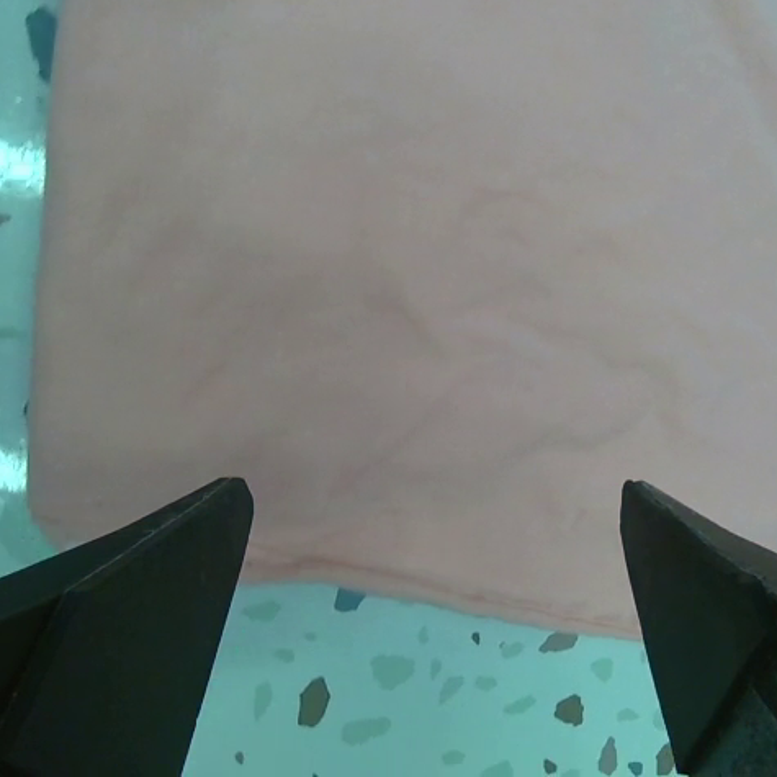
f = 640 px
gripper tip distance to the t-shirt at x=493, y=285	5.3in.
